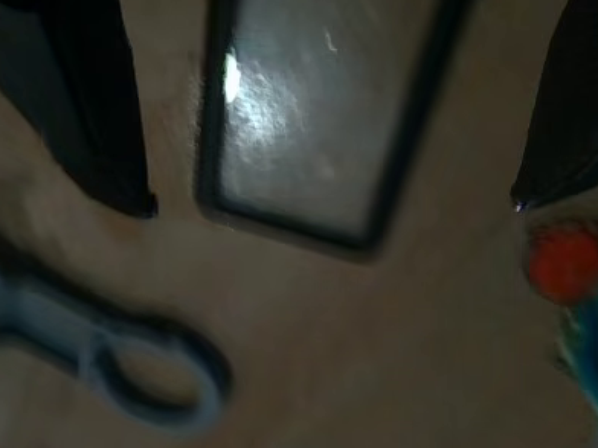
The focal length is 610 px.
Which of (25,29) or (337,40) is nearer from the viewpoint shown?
(25,29)

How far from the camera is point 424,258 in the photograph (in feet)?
0.68

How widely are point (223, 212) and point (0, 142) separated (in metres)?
0.09

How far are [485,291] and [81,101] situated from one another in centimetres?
16.6

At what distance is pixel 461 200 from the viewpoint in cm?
19.3

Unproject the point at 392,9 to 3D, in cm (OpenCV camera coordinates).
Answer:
(2.5, -5.7, 16.7)

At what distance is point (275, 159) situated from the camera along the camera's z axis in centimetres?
19.9

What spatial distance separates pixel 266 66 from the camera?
0.599 ft

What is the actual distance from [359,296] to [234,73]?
3.57 inches

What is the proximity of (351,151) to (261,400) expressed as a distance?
131 millimetres

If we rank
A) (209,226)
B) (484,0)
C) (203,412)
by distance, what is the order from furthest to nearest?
(203,412)
(209,226)
(484,0)

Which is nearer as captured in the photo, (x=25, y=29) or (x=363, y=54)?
(x=25, y=29)

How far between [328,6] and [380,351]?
0.13 metres

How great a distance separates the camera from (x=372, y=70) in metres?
0.18

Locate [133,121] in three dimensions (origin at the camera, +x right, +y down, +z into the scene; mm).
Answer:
(-26, -16, 96)

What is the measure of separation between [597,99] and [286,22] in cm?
10.7

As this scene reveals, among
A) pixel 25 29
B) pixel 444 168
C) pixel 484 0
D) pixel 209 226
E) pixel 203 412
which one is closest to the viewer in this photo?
pixel 25 29

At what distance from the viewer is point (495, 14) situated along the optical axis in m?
0.16

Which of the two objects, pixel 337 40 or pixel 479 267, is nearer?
pixel 337 40

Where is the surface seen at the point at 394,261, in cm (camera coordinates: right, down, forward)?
(3.3, 1.3, 21.1)

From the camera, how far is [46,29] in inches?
2.63

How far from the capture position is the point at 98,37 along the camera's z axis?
81mm

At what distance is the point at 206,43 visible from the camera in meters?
0.18
